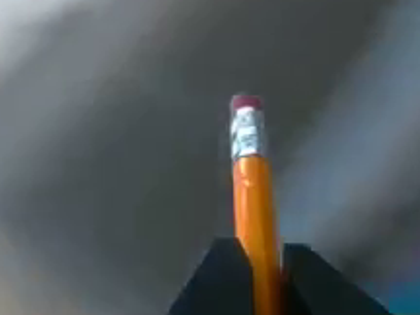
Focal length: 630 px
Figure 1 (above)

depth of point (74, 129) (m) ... 0.276
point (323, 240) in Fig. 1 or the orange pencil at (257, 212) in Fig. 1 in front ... orange pencil at (257, 212) in Fig. 1
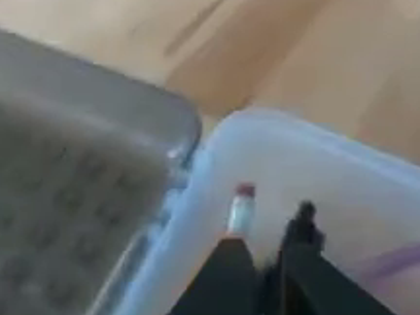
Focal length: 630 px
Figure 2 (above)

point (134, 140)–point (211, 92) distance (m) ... 0.048
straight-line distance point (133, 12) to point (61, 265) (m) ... 0.145
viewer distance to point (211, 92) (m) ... 0.284
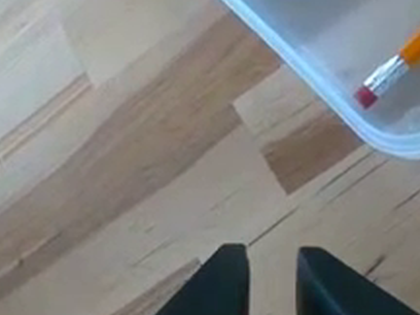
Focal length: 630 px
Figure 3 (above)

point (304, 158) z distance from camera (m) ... 0.222
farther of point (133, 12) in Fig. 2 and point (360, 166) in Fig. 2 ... point (133, 12) in Fig. 2
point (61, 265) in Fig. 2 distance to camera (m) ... 0.221
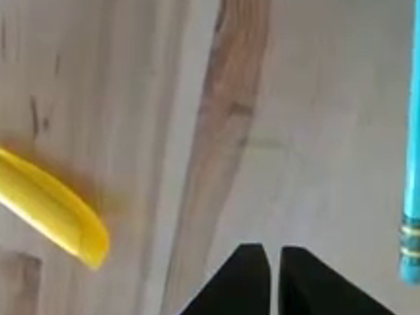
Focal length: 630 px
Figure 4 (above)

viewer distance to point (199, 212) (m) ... 0.196
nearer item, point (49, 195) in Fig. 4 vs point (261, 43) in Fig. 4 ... point (261, 43) in Fig. 4
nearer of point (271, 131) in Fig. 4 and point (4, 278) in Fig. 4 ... point (271, 131) in Fig. 4
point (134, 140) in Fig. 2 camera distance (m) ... 0.255
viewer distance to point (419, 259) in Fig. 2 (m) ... 0.223
